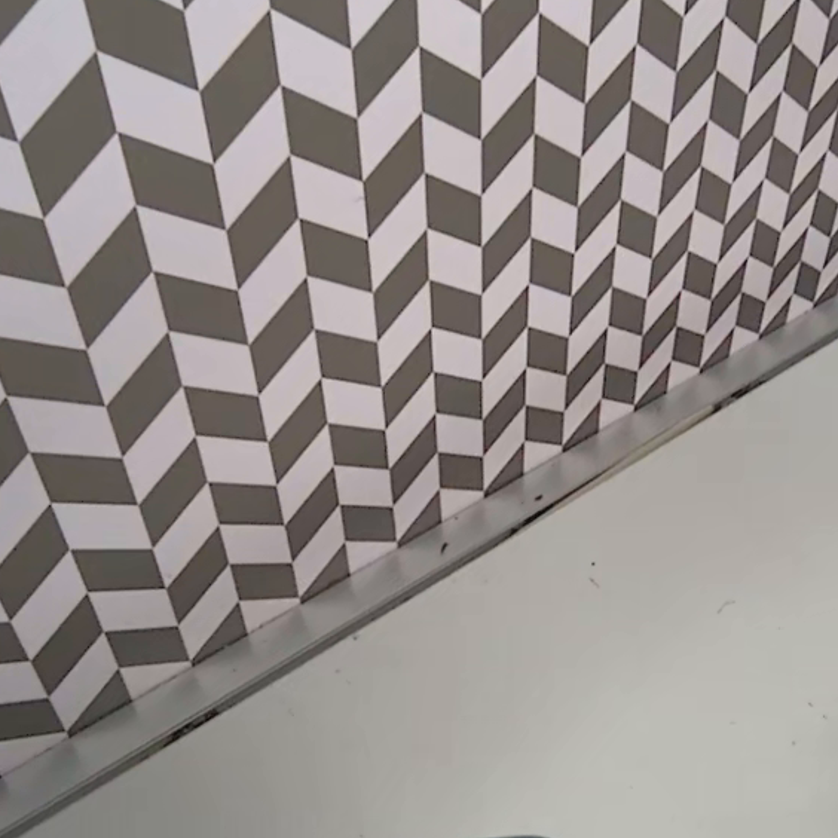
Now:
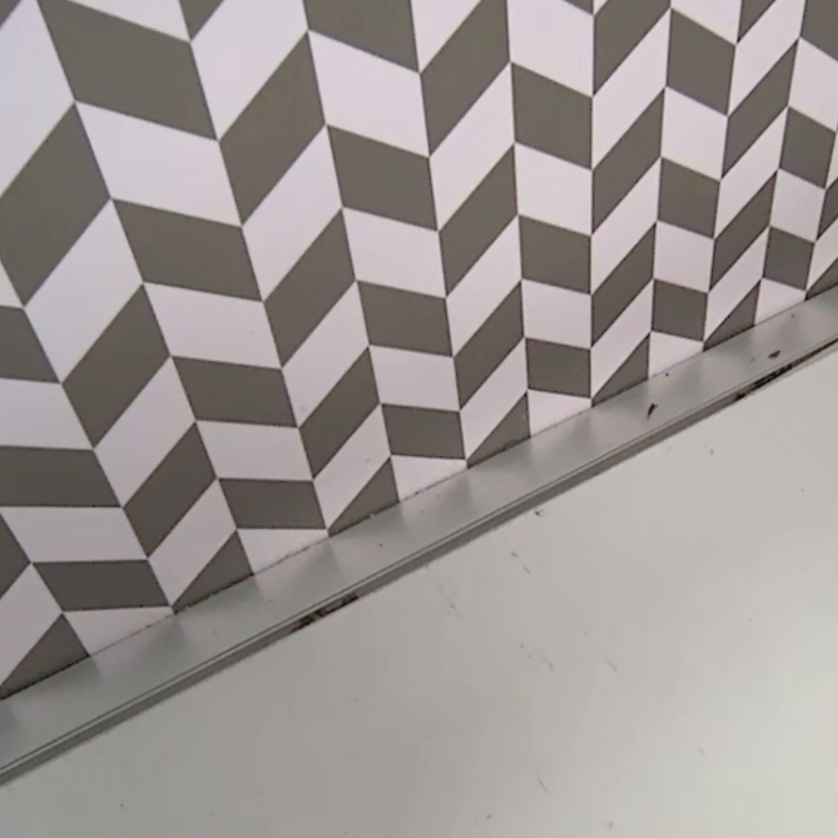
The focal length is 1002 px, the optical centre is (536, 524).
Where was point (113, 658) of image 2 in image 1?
[20, 777]
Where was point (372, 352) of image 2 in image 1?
[221, 529]
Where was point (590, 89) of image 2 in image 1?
[373, 336]
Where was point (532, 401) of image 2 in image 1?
[350, 549]
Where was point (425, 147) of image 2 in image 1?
[255, 388]
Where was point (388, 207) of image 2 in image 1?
[230, 429]
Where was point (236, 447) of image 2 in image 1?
[118, 608]
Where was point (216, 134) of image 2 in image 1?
[105, 400]
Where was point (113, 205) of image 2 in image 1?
[32, 453]
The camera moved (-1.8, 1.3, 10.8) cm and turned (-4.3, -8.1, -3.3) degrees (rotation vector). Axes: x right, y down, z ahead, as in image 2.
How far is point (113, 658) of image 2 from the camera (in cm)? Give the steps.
Same point in image 1: (20, 777)
Lens distortion: small, but non-square pixels can throw off triangulation
Estimated depth ≈ 28.4 cm
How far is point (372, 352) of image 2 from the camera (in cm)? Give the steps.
Same point in image 1: (221, 529)
Lens distortion: small, but non-square pixels can throw off triangulation
Estimated depth ≈ 27.8 cm
